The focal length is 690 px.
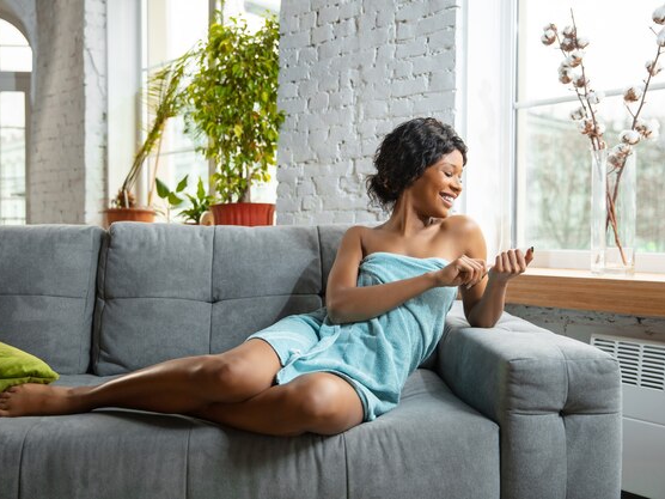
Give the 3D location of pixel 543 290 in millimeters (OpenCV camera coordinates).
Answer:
(703, 135, 2309)

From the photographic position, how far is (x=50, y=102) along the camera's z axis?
203 inches

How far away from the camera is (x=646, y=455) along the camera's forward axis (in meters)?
2.07

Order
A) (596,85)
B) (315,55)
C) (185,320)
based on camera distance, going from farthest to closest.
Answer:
(315,55) → (596,85) → (185,320)

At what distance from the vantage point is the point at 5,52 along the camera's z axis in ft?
18.3

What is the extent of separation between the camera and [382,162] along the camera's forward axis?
197cm

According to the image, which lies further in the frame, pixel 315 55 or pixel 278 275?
pixel 315 55

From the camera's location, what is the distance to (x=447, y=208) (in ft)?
6.16

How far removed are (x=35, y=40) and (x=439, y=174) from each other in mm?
4632

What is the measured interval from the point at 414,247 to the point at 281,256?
0.42 m

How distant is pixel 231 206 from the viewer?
136 inches

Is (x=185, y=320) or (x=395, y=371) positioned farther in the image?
(x=185, y=320)

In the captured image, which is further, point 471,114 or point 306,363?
point 471,114

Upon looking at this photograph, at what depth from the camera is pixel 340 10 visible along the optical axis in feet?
10.3

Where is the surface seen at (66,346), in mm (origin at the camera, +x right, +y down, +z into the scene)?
(-757, 275, 1946)

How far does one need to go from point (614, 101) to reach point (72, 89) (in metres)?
3.82

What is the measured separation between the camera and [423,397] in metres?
1.66

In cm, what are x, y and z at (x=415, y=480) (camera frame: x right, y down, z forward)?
(17, 48, 143)

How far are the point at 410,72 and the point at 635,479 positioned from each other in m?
1.71

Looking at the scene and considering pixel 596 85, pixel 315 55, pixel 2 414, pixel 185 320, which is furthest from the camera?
pixel 315 55

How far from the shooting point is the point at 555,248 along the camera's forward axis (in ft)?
8.92

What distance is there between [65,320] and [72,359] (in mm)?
114

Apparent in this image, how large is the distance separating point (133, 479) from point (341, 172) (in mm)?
1992
